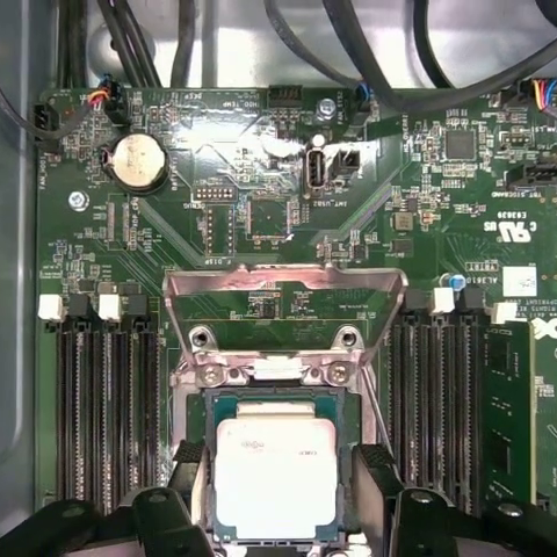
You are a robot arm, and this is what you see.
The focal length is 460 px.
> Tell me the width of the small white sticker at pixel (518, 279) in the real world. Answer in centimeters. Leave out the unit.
1.3
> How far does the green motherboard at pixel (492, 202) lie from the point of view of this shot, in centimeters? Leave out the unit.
17.8
